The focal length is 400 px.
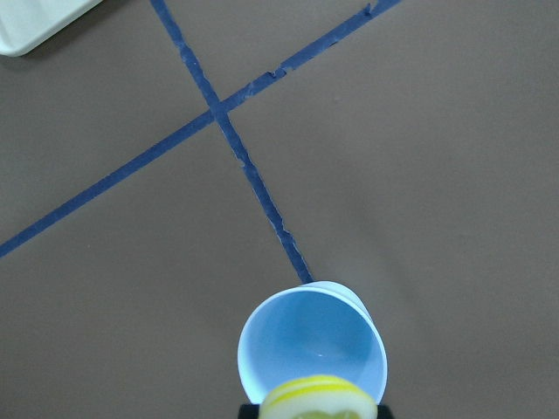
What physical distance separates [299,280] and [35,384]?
239 mm

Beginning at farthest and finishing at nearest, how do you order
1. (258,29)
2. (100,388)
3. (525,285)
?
(100,388)
(258,29)
(525,285)

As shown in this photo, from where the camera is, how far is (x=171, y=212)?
309 mm

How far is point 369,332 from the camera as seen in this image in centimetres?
26.6

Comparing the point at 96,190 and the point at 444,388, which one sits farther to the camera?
the point at 96,190

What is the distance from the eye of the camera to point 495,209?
0.266 m

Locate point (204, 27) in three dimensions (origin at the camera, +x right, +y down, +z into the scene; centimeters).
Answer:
(-5.7, -13.7, 30.6)

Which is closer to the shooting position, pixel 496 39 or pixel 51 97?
pixel 496 39

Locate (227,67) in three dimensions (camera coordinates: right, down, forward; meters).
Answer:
(-0.040, -0.105, 0.302)

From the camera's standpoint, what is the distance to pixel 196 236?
1.000 ft

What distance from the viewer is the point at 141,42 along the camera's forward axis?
316 mm

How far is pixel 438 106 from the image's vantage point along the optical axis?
273 mm

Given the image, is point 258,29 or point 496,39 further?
point 258,29

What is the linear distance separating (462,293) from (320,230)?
0.337 feet

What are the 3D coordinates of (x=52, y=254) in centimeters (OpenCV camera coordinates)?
(-18.6, 3.8, 33.0)

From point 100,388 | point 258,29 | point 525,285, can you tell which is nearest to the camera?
point 525,285

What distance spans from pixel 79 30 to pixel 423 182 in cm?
29.5

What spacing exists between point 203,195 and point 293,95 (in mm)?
99

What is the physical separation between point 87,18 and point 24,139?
113mm

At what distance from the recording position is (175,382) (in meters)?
0.307

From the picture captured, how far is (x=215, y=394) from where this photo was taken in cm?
30.0

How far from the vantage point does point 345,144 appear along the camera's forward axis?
11.17 inches

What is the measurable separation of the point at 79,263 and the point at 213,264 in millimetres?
115
